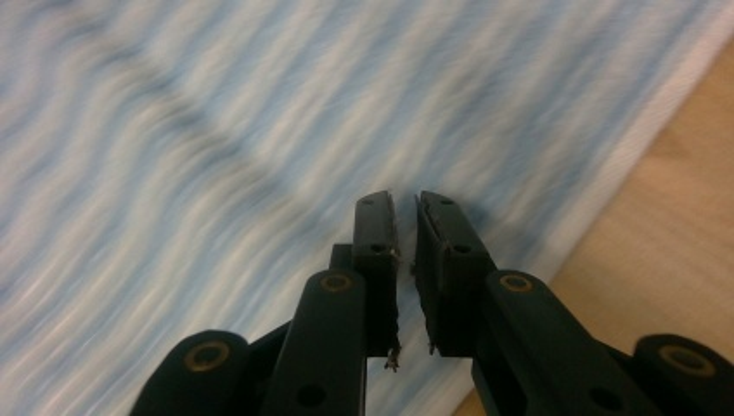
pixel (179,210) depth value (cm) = 11.4
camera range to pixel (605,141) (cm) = 10.9
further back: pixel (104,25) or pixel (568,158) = pixel (104,25)
